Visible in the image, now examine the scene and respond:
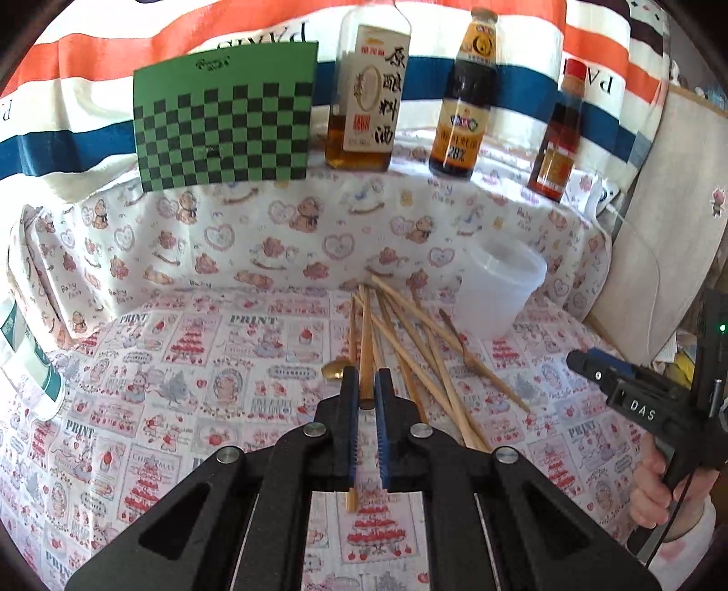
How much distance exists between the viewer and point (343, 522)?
5.89 inches

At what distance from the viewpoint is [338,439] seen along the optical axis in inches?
2.88

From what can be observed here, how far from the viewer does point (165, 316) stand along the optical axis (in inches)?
10.75

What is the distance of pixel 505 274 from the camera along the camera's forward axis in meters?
0.252

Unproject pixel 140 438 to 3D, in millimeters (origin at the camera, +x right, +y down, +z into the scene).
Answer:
(-189, 114, 161)

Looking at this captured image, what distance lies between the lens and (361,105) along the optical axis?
0.724ft

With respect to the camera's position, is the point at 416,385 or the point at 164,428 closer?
the point at 164,428

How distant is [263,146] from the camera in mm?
204

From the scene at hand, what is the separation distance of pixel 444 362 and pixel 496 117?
0.984 ft

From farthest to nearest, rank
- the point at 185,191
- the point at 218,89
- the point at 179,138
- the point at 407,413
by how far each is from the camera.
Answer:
the point at 185,191
the point at 179,138
the point at 218,89
the point at 407,413

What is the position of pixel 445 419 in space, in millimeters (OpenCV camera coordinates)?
(74, 103, 225)

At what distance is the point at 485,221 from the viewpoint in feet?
1.038

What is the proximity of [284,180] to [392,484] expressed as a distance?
26.6cm

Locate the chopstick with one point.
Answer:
(365, 336)

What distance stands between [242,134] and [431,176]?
0.685ft

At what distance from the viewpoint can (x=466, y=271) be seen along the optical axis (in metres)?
0.301

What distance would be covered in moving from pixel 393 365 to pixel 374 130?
239 millimetres

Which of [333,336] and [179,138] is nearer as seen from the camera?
[179,138]
